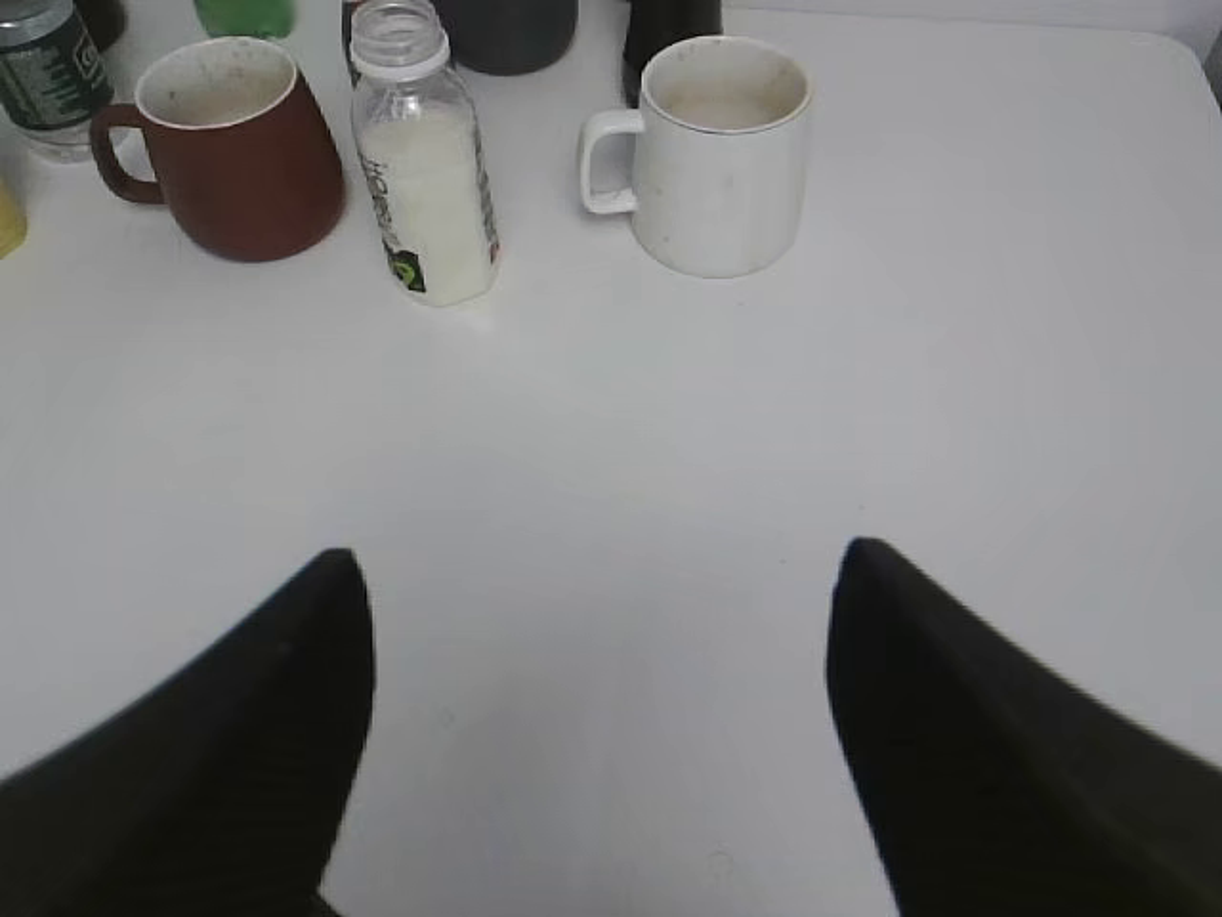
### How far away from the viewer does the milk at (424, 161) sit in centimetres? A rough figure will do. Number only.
40

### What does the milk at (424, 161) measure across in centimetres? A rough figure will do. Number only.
5

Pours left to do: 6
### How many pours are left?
There are 6 pours left.

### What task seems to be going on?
The gripper is open above a mostly clear table, perhaps about to pick up one of the items at the back, though the exact task isn't clear.

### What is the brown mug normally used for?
Holding drinks

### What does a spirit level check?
A spirit level checks whether a surface is perfectly horizontal or vertical.

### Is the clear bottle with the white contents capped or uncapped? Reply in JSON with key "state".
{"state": "uncapped"}

